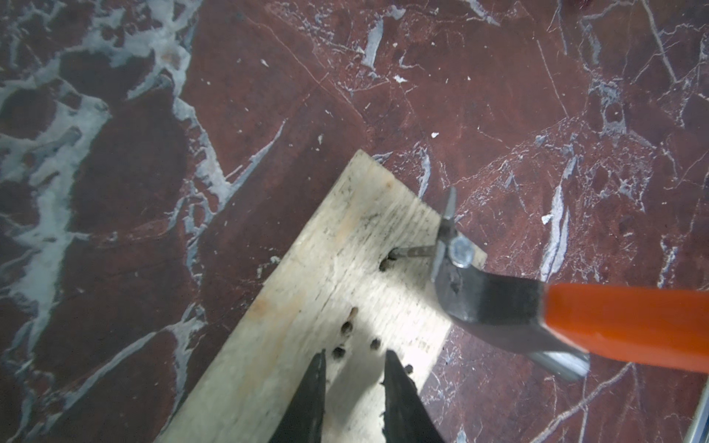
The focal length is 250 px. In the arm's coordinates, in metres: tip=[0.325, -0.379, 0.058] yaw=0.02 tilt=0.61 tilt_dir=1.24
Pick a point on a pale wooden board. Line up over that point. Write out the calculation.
Pale wooden board: at (370, 216)
Where the gripper would land: (350, 354)
Gap right in the image ≈ 0.009 m
Gap up in the image ≈ 0.054 m
Image right, in the arm's axes = (cos(yaw), sin(yaw)) = (cos(0.02), sin(0.02)) = (1.000, 0.020)
Image up, in the arm's axes = (-sin(yaw), cos(yaw)) = (-0.020, 1.000)
Move = gap right * image right + gap up * image up = 0.009 * (1.000, 0.020) + 0.054 * (-0.020, 1.000) = (0.008, 0.054) m
New position = tip + move = (0.325, -0.379) + (0.008, 0.054) = (0.333, -0.325) m
Distance to move = sqrt(0.008^2 + 0.054^2) = 0.055 m
Already lined up (within 0.02 m)? 0.055 >= 0.02, so no
